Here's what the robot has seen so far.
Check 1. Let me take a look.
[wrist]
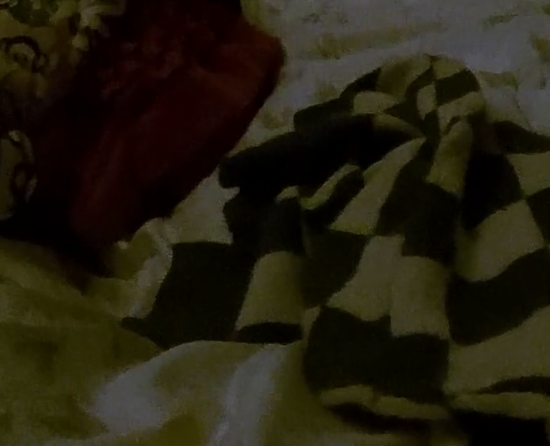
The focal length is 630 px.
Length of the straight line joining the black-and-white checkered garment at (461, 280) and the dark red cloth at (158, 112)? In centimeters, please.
36.0 cm
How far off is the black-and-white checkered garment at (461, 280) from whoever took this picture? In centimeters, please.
27.6 cm
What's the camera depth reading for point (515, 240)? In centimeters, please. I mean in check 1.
28.6 cm
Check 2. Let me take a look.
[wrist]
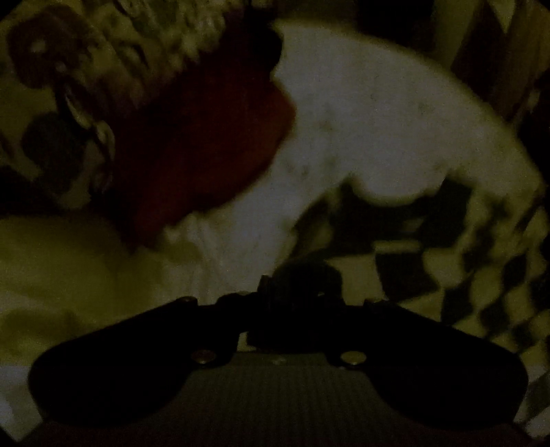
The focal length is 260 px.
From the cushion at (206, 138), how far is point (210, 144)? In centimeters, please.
0.9 cm
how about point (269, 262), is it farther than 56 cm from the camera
no
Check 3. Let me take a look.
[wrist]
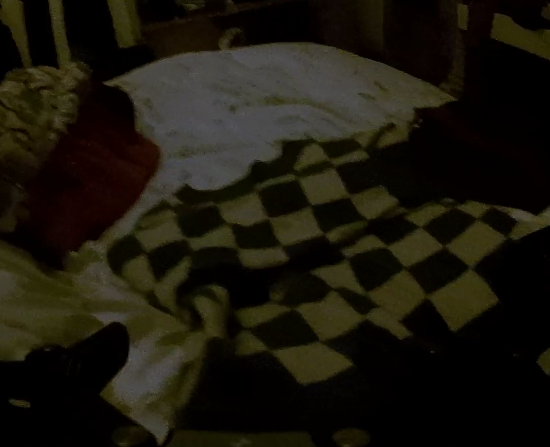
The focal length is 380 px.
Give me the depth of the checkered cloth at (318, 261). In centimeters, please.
41.3 cm
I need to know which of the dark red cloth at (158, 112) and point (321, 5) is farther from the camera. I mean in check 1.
point (321, 5)
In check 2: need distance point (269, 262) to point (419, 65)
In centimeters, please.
75.1 cm
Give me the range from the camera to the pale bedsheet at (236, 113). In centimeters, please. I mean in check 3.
77.4 cm
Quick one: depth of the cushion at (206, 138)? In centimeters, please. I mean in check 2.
25.8 cm
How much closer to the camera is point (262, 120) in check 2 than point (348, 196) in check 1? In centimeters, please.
5.5 cm
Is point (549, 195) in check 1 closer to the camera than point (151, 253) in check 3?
yes
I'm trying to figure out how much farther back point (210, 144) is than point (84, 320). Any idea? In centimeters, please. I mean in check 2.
14.8 cm
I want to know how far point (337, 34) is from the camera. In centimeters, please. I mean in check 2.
64.4 cm
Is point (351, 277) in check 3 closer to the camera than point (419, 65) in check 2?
yes
